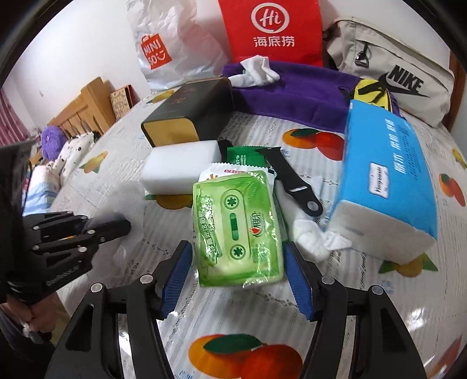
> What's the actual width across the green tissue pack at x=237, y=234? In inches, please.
2.2 in, roughly.
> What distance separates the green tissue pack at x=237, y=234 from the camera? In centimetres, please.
About 11.3 cm.
